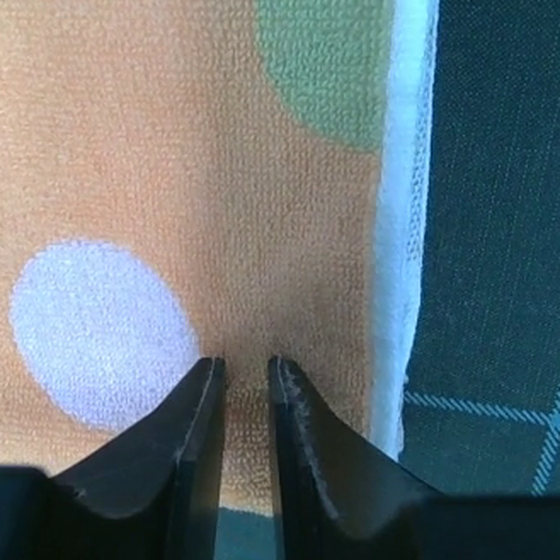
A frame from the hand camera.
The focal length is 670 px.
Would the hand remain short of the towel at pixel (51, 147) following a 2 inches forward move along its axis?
no

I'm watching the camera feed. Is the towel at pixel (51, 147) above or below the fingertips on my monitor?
above

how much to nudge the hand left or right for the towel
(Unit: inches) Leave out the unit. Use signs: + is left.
1.6

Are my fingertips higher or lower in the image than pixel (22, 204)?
lower

